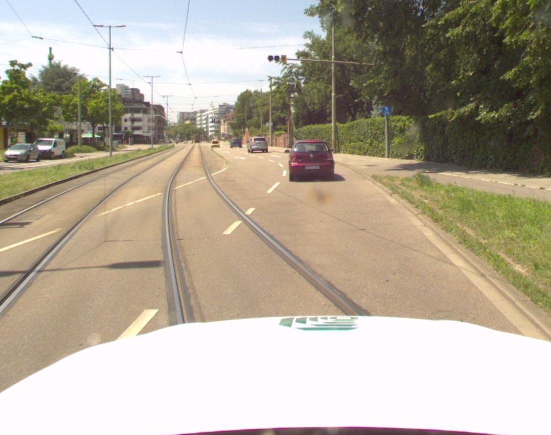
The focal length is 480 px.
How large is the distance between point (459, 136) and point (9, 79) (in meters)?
44.7

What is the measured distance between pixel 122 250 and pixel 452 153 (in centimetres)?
1656

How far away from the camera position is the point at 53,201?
1385cm

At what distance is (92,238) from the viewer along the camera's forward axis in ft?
27.2

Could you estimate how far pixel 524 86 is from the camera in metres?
14.0

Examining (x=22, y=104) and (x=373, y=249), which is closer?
(x=373, y=249)

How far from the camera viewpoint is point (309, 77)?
2272 inches

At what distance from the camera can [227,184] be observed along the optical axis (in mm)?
17353

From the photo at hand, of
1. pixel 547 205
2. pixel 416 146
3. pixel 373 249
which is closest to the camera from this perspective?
pixel 373 249

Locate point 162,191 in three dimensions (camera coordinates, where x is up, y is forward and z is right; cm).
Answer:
(90, 1572, -352)

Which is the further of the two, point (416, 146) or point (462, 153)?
point (416, 146)

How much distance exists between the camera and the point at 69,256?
7048mm

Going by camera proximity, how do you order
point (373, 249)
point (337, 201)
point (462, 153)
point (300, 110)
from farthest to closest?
point (300, 110)
point (462, 153)
point (337, 201)
point (373, 249)

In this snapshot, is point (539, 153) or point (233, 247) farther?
point (539, 153)

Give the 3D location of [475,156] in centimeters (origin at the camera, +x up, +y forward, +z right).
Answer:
(239, 1859, 798)

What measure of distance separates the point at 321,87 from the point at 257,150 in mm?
9098

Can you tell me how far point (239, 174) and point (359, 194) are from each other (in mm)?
9904

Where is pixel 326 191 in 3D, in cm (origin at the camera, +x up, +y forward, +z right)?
(78, 1406, 153)

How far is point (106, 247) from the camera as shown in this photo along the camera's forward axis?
7.52 m

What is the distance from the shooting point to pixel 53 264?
21.7 feet

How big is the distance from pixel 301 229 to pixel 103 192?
9062 millimetres

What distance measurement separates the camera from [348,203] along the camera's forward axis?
37.9 ft

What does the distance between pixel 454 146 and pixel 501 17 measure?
838 centimetres
